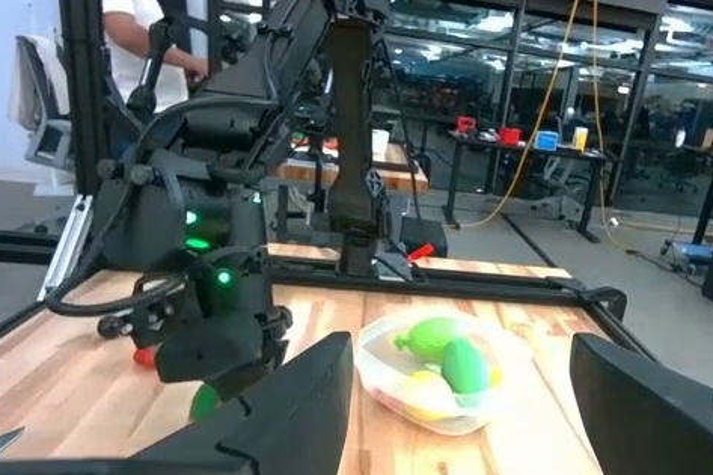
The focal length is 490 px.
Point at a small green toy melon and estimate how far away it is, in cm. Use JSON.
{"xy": [428, 337], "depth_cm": 53.1}
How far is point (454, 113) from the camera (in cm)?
445.2
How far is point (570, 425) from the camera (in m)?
0.49
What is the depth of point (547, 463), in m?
0.43
